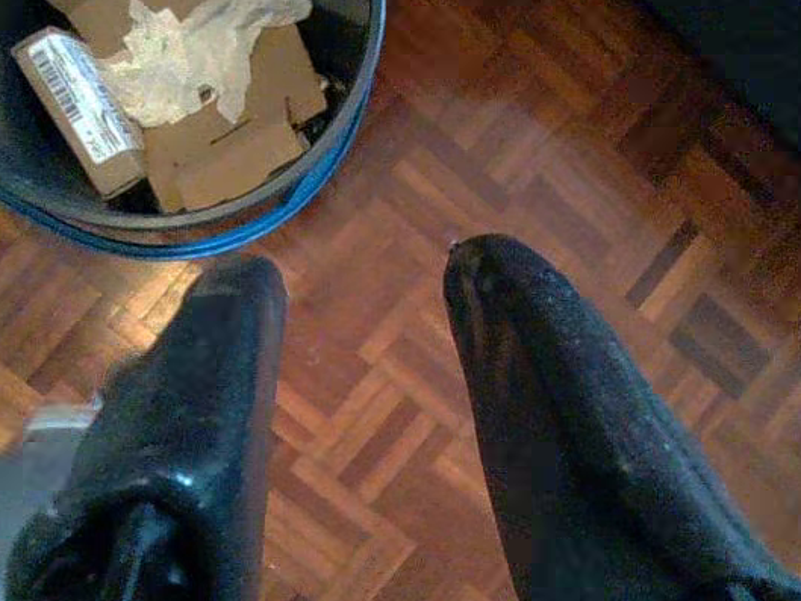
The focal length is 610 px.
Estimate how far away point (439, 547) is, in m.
0.67
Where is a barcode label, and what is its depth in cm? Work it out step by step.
Position in the image: (74, 80)
Edge pixels: (47, 36), (119, 152)
Apparent size = √((119 − 47)² + (152 − 36)²) = 137 px
Physical size ≈ 9.6 cm
Depth = focal length × physical size ÷ apparent size = 610 × 9.6 ÷ 137 = 42.7 cm
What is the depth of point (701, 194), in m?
0.67
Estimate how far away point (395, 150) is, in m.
0.64
